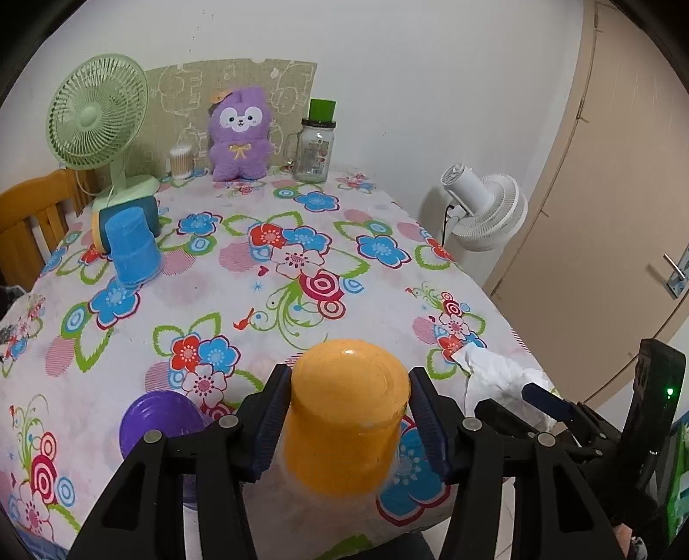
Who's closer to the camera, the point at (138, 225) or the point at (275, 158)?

The point at (138, 225).

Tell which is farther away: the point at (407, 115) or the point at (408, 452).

The point at (407, 115).

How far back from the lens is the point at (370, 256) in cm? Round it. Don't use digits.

Thirty-seven centimetres.

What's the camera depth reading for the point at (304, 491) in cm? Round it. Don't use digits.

Fourteen centimetres.

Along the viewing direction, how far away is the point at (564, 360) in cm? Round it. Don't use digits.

Eighty-five centimetres.

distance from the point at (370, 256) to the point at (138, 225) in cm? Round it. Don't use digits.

Thirty centimetres.

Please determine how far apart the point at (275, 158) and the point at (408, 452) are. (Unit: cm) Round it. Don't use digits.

Sixty-seven centimetres.

